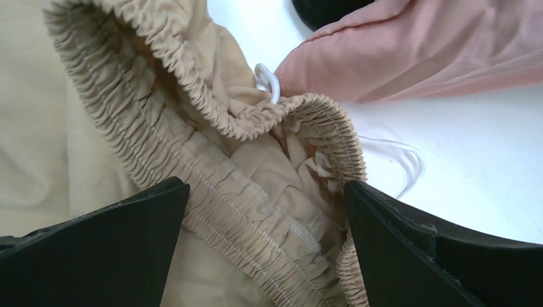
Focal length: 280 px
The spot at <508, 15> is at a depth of 0.099 metres.
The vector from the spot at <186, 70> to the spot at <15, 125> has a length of 0.106 metres.
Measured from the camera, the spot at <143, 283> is 0.100 metres away.
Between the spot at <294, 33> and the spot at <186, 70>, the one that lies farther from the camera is the spot at <294, 33>.
